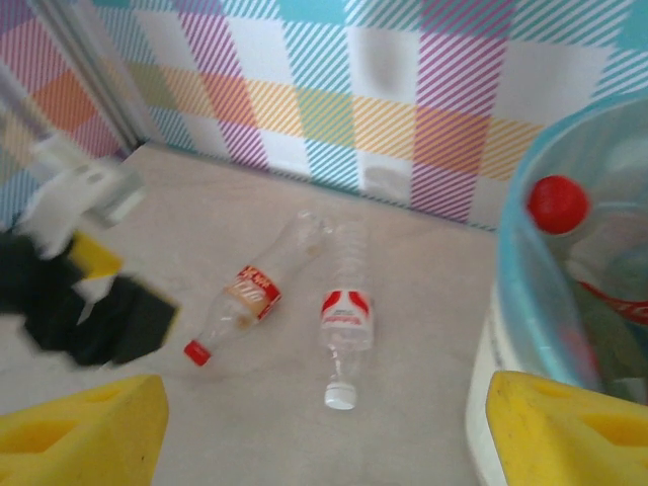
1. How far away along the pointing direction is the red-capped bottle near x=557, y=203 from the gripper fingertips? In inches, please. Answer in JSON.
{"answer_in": 5.3}
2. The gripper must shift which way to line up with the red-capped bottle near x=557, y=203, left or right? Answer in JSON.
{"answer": "right"}
